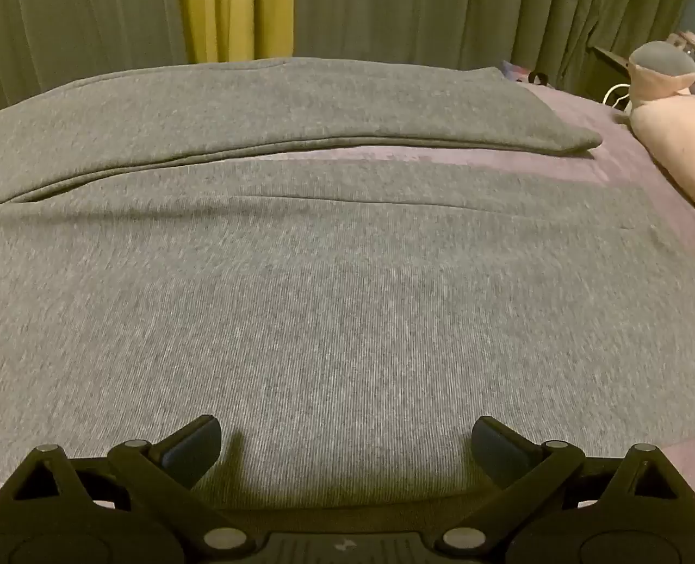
What is the depth value of the surface at (41,111)? Answer in millimetres.
Answer: 334
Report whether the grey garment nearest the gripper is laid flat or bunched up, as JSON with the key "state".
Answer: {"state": "laid flat"}
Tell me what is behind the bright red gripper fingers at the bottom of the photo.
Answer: The gripper fingers are black, not red, and grey fabric lies behind them.
Hey, which is nearer the camera, the surface at (665,144) or the surface at (85,163)?
Answer: surface at (85,163)
whats closer to the camera the surface at (202,521) or the surface at (208,18)
Answer: surface at (202,521)
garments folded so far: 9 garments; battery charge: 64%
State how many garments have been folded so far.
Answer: So far, 9 garments have been folded.
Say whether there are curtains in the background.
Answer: Yes, there are curtains hanging in the background.
How far is the yellow strip @ (235,6) from me, looking through this camera? Answer in millimetres.
Answer: 831
